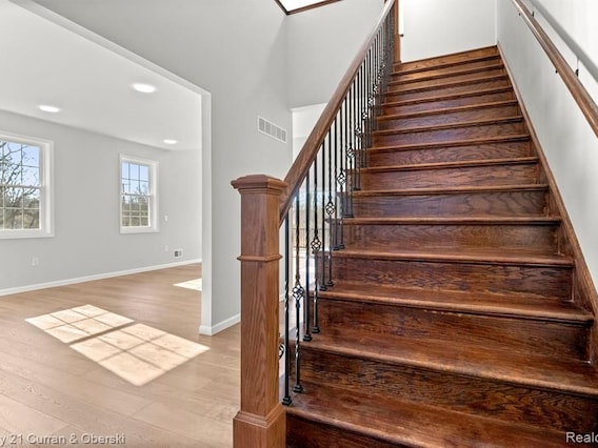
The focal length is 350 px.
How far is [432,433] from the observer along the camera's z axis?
1157 mm

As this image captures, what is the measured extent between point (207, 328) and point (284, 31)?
3633mm

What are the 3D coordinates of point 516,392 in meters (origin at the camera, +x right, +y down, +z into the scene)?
(0.73, 0.57, 1.20)

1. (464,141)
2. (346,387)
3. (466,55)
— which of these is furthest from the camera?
(466,55)

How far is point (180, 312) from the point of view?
382 centimetres

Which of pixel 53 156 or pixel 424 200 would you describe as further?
pixel 53 156

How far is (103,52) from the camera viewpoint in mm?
3050

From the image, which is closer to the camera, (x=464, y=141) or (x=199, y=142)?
(x=464, y=141)

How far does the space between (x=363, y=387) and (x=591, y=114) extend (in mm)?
1203

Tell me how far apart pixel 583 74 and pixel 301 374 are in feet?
5.47

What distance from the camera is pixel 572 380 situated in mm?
1151

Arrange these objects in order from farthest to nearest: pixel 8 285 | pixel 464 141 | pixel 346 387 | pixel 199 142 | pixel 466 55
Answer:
pixel 199 142 > pixel 8 285 > pixel 466 55 > pixel 464 141 > pixel 346 387

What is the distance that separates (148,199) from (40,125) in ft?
7.64

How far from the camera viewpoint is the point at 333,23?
13.8 ft

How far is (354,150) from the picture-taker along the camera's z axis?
8.43ft

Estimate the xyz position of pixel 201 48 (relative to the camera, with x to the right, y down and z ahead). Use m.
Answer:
(-0.84, -1.52, 3.05)

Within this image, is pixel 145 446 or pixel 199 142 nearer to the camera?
pixel 145 446

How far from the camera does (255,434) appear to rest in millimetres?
1207

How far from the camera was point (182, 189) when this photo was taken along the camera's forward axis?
782cm

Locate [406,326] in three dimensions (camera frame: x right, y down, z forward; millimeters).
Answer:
(471, 449, 1549)

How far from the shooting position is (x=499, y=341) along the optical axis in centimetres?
140

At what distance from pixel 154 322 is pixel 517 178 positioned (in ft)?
10.7

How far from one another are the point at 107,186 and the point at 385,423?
626 centimetres
